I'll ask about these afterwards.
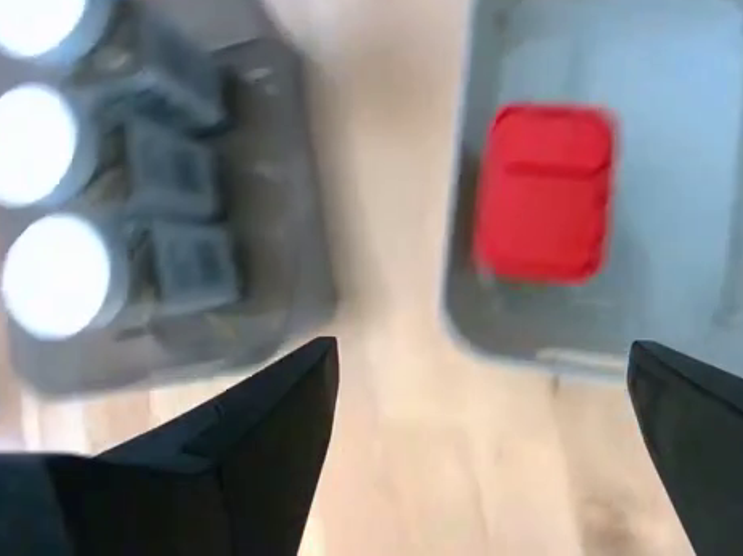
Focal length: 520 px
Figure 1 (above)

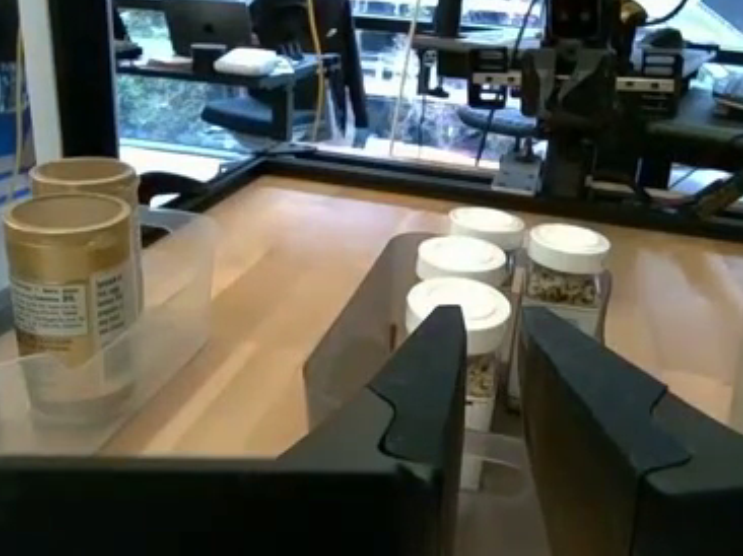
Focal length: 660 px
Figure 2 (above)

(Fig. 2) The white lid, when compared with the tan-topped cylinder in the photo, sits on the right.
